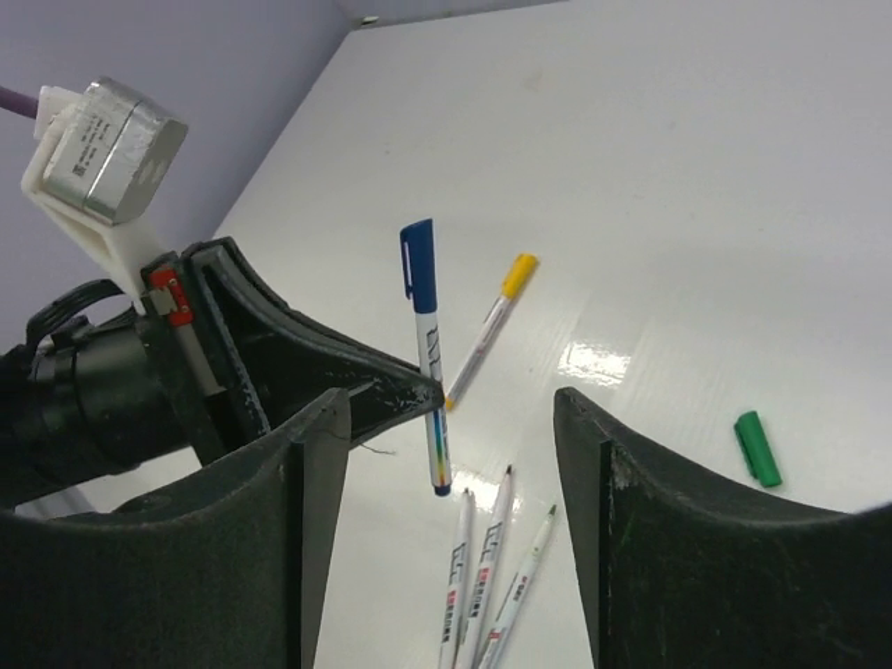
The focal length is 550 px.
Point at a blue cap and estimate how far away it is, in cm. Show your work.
Position in the image: (416, 237)
Edges: (415, 223), (421, 313)
Apparent span = sqrt((421 - 415)**2 + (313 - 223)**2) = 90 px
True span ~ 4.0 cm
Distance from the camera = focal length * true span / apparent span = 550 * 4.0 / 90 = 24.4 cm
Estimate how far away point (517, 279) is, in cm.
43.3
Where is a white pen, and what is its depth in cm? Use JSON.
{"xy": [496, 637], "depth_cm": 32.2}
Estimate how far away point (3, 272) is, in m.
0.588
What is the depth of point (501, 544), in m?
0.352
